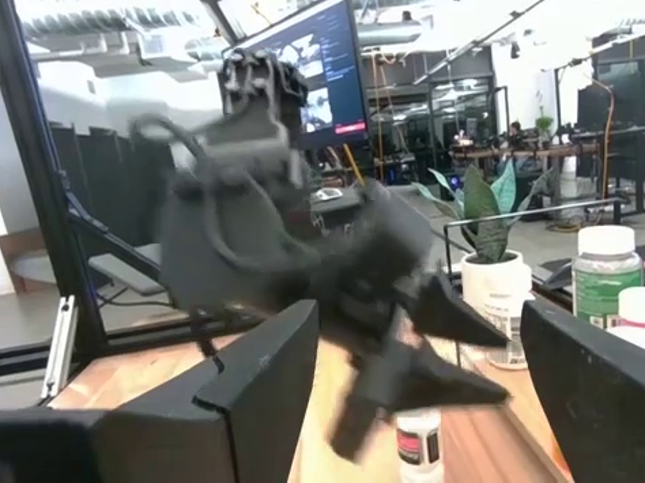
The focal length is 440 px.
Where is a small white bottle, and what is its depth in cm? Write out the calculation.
Location: (418, 433)
Opposite edges: (397, 447), (441, 445)
Size in the image = sqrt((441 - 397)^2 + (447 - 445)^2) = 44 px
Physical size: about 3.2 cm
Depth = focal length * physical size / size in the image = 440 * 3.2 / 44 = 32.0 cm
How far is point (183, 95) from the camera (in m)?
4.533
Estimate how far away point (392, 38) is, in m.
4.734
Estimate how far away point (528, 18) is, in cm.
469.1
